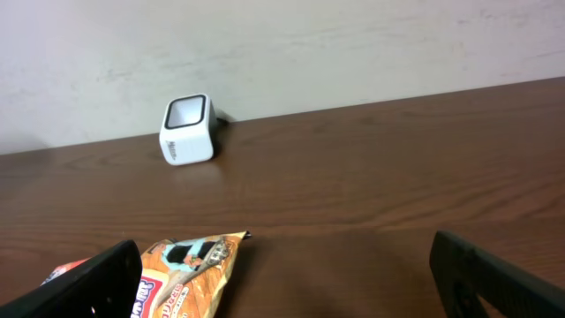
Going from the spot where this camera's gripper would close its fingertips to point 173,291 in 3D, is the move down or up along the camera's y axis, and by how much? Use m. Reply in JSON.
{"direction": "down", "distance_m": 0.073}

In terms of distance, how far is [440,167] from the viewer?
1.215 feet

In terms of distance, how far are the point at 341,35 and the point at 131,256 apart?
0.52 metres

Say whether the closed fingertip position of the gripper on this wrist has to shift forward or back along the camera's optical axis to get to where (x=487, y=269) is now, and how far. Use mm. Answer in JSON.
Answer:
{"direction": "back", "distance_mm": 24}

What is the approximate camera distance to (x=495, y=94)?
0.52m

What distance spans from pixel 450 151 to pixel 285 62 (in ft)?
1.06

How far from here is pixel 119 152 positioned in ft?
1.97

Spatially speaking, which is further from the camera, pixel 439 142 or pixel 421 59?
pixel 421 59

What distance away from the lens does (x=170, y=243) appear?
28.3 centimetres

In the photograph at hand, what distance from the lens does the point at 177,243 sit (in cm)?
27.8

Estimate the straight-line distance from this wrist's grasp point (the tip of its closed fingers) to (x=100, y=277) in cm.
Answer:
5.1

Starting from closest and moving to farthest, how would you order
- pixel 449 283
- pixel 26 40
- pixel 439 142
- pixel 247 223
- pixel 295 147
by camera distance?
pixel 449 283
pixel 247 223
pixel 439 142
pixel 295 147
pixel 26 40

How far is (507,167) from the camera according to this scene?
34.7 centimetres

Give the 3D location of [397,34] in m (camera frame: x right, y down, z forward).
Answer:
(0.211, -0.222, 0.511)

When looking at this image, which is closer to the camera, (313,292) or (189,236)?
(313,292)

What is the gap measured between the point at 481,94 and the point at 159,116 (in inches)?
25.58

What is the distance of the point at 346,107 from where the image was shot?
0.58 metres

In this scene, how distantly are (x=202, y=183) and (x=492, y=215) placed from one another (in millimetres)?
371

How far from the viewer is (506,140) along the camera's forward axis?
15.55 inches

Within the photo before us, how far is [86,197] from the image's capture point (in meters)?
0.47

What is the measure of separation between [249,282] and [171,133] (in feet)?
0.97

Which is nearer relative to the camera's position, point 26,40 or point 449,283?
point 449,283

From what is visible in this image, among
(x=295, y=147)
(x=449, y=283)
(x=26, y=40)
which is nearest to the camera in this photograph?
(x=449, y=283)

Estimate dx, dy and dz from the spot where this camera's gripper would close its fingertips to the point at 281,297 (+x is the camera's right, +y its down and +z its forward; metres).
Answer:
(0.001, 0.092, 0.164)

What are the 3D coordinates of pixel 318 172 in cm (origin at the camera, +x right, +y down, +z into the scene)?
(5.5, 2.1, 41.0)

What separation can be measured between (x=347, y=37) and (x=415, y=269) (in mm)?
413

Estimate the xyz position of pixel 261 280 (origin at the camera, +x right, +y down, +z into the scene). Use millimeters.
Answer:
(-18, 119, 278)
